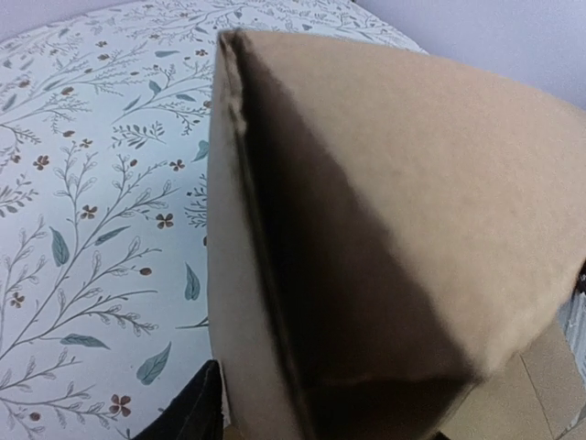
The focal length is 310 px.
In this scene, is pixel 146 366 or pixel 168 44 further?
pixel 168 44

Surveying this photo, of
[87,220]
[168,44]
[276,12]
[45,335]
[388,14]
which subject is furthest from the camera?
[388,14]

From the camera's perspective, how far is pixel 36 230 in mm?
183

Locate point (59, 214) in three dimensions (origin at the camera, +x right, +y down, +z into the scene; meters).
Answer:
(-0.177, 0.000, 0.196)

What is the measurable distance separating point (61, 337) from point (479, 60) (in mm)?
802

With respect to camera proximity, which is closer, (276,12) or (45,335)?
(45,335)

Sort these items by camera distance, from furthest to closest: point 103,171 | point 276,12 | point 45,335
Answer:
point 276,12, point 103,171, point 45,335

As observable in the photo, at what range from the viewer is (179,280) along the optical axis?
0.199 metres

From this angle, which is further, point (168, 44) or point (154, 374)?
point (168, 44)

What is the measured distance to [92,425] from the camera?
13.2 centimetres

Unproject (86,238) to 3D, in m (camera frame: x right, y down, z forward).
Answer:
(-0.148, 0.017, 0.194)

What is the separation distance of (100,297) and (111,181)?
97 mm

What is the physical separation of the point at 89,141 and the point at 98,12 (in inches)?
12.64

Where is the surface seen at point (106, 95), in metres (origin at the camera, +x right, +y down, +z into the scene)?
(-0.192, -0.125, 0.272)

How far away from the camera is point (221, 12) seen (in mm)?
433

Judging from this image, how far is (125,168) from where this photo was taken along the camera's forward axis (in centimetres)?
23.4

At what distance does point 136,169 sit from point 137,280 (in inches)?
3.85

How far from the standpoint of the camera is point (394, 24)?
66.4cm

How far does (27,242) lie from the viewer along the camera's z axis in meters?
0.177

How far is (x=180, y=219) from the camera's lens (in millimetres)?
223

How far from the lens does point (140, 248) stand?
7.98 inches

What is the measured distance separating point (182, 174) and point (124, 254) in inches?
3.25
